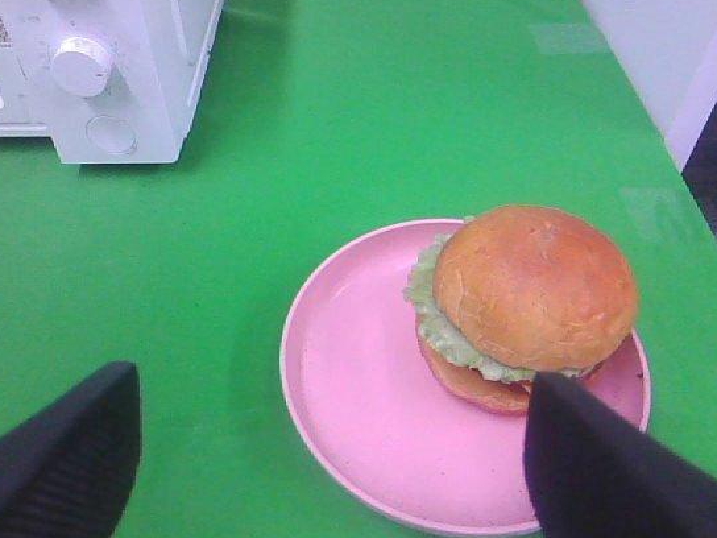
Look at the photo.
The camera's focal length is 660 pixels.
Query: What's the camera's distance to the spot at pixel (521, 106)?
(a) 13.5 in (b) 8.0 in (c) 22.9 in
Result: (c)
Query: How far back from the lens is the burger at (527, 302)?
(a) 29.3 in (b) 13.4 in
Result: (b)
Query: Figure out whether the spot at pixel (91, 100) or the spot at pixel (585, 484) is nearer the camera.
(a) the spot at pixel (91, 100) (b) the spot at pixel (585, 484)
Result: (b)
Query: What distance separates the burger at (527, 302) from the spot at pixel (152, 203)?
(a) 11.8 in (b) 7.7 in (c) 27.5 in (d) 18.0 in
Result: (a)
Query: Please identify which of the spot at pixel (298, 458) and the spot at pixel (668, 244) is nearest the camera.
(a) the spot at pixel (668, 244) (b) the spot at pixel (298, 458)
Result: (b)
Query: How far from the spot at pixel (585, 484) is the spot at pixel (91, 100)?
(a) 9.2 in (b) 4.8 in (c) 17.7 in (d) 34.0 in
Result: (c)
